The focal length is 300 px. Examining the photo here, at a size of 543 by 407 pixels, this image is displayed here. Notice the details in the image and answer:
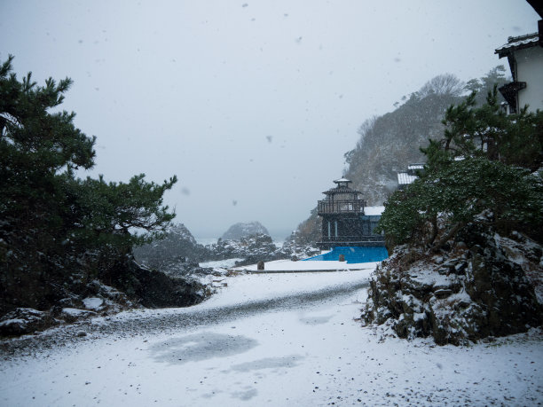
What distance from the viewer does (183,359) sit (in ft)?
25.7

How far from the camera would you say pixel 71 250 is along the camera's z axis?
42.3 ft

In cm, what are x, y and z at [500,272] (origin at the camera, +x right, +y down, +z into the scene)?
(576, 174, 751)

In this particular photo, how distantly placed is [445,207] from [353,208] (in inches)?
1164

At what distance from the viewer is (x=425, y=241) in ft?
34.7

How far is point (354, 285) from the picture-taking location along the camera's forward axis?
16.2 meters

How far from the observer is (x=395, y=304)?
897 cm

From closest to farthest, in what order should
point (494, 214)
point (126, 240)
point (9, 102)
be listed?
point (494, 214)
point (9, 102)
point (126, 240)

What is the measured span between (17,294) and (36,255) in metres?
1.52

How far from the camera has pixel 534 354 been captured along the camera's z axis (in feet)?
20.2

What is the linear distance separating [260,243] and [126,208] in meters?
37.6

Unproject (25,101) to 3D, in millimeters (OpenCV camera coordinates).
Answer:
(-8765, -3632, 10648)

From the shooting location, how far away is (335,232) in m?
37.4

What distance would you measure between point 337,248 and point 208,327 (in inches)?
990

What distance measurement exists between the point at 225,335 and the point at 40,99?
11355mm

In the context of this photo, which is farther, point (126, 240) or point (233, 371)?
point (126, 240)

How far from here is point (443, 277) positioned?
855 centimetres

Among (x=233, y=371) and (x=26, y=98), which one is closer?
(x=233, y=371)

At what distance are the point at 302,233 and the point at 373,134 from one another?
96.8 ft

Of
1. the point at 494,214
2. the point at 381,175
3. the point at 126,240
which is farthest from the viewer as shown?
the point at 381,175

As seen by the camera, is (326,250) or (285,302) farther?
(326,250)

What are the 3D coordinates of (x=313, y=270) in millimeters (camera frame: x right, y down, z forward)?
(2959, 4672, 21000)

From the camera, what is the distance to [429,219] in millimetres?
9961
